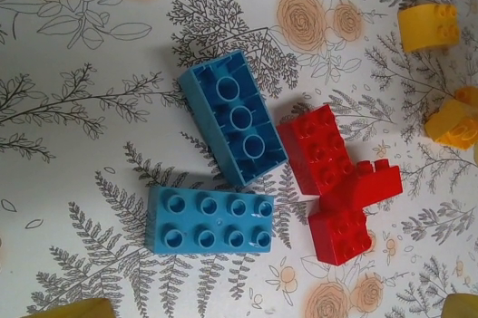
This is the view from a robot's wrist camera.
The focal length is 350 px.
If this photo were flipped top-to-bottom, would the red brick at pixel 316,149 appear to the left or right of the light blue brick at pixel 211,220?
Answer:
Right.
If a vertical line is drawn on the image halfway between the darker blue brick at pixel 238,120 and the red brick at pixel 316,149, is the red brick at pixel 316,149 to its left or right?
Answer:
Right.
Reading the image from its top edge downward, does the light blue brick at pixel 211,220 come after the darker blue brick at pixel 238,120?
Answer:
Yes.
